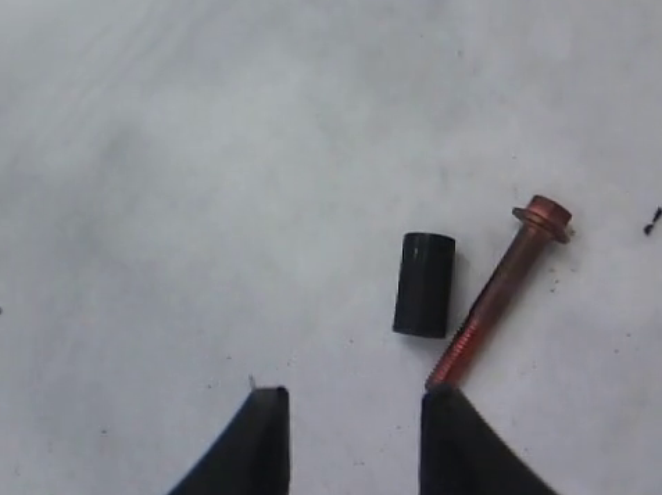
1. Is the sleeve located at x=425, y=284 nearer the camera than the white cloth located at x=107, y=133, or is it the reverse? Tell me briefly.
Going with the sleeve.
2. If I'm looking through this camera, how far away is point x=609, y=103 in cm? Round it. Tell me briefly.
Looks like 23cm.
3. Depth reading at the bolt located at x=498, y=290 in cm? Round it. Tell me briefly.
Approximately 22cm.
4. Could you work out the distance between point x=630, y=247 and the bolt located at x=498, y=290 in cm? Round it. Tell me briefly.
Looks like 5cm.
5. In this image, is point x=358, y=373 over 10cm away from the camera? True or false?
true
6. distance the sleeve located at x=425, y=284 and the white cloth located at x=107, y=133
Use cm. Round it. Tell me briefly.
Close to 14cm.
